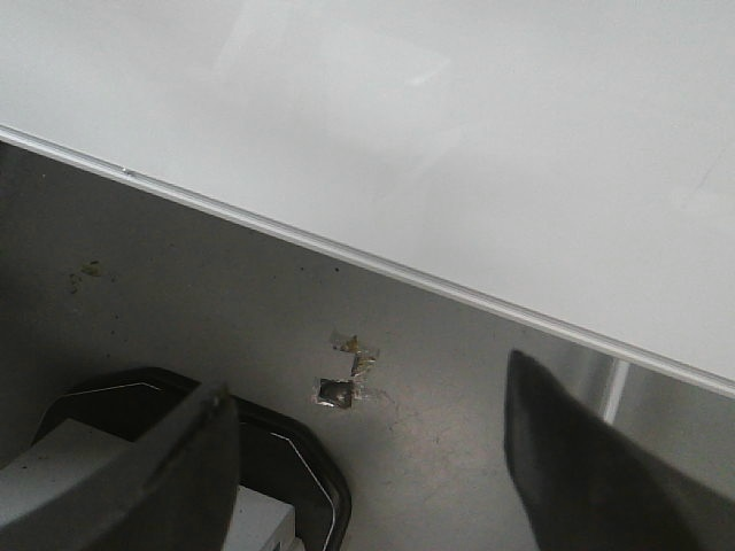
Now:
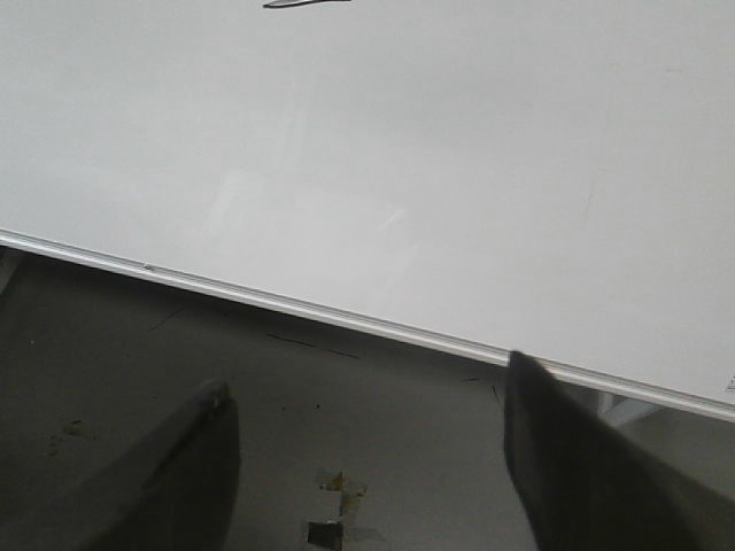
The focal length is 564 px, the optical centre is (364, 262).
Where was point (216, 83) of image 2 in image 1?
out of view
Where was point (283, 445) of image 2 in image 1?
[299, 305]
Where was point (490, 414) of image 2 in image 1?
hidden
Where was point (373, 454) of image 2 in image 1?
[389, 321]
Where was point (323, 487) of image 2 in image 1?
[337, 348]
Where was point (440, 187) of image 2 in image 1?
[494, 129]
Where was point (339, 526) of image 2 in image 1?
[350, 385]
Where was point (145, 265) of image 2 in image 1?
[124, 170]
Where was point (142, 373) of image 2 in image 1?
[158, 219]
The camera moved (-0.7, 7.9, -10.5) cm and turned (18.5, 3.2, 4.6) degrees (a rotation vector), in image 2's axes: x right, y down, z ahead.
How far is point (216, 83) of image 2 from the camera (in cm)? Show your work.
Same point in image 1: out of view, so can't triangulate
Depth by eye ≈ 41.3 cm
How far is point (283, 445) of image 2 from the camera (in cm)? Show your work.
Same point in image 1: (299, 305)
Lens distortion: small
Without the rotation = (299, 305) rotated by (-18.5, -3.2, -4.6) degrees = (272, 508)
Disparity in y = 508 - 445 = 63 px
Pixels from centre = 508 - 262 = 246 px
Depth = (focal length × move down - pixels from centre × move ahead) / disparity = (564 × 7.9 - 246 × (-10.5)) / 63 = (4455.6 - (-2583)) / 63 = 7038.6 / 63 = 111.7 cm
